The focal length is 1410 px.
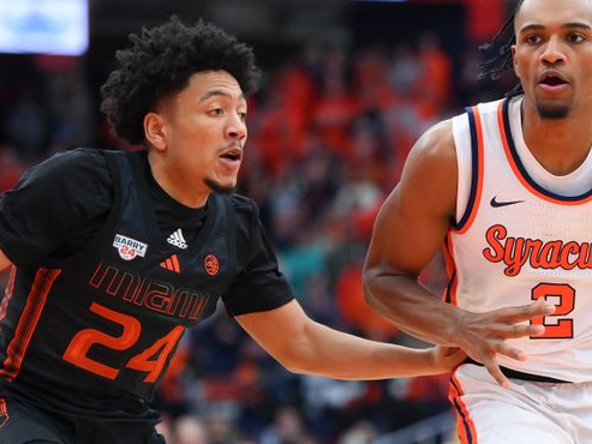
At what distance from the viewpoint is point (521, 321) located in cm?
411

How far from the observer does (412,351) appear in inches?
194

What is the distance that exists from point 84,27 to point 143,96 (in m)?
10.7

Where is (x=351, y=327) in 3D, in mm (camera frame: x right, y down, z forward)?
(540, 1029, 13777)

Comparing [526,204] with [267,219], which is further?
[267,219]

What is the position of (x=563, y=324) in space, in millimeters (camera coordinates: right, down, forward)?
(860, 330, 4491)

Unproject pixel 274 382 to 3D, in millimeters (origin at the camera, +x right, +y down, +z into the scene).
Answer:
(-200, 1485, 13052)

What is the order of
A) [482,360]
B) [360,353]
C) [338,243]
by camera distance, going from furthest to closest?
[338,243], [360,353], [482,360]

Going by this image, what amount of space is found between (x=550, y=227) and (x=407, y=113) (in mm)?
13422

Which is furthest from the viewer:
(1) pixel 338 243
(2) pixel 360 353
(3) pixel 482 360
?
(1) pixel 338 243

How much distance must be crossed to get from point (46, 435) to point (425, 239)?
134cm

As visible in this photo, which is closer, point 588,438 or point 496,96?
point 588,438

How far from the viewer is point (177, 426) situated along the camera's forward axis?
11.9m

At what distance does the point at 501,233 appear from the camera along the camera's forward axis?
448 cm

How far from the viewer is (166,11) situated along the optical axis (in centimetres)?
2151

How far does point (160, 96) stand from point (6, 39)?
34.8 feet

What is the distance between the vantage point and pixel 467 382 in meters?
4.61

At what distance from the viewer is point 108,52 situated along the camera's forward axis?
842 inches

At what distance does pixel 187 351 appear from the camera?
13698 mm

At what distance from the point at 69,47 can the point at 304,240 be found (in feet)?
10.7

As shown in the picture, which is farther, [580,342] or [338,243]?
[338,243]

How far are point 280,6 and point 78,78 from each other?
3486 millimetres

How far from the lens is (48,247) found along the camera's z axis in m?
4.34
